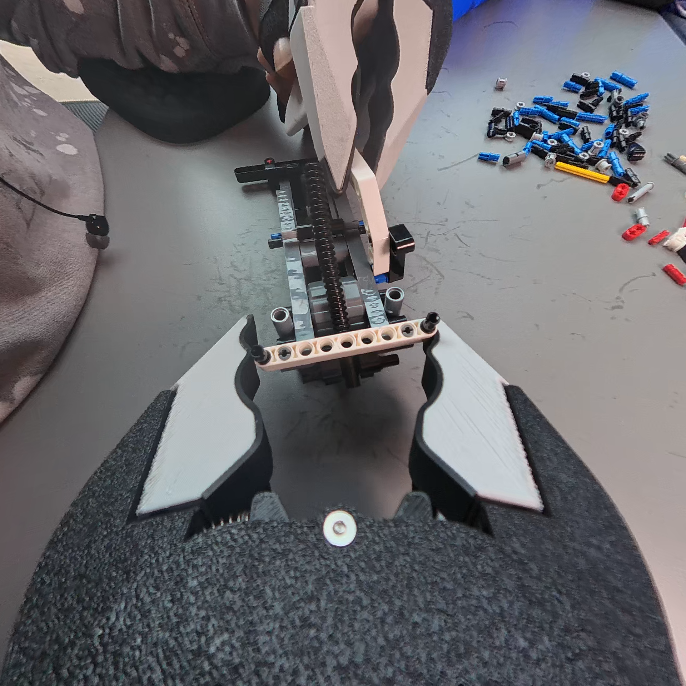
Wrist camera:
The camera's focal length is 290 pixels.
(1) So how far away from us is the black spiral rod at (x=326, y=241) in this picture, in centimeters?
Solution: around 12.6 cm
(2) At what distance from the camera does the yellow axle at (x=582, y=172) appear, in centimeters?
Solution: around 22.7 cm
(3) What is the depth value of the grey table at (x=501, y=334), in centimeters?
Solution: around 17.9 cm
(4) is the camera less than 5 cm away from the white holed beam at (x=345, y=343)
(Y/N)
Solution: N
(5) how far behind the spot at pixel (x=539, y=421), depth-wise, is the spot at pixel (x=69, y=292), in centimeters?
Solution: around 10.6 cm
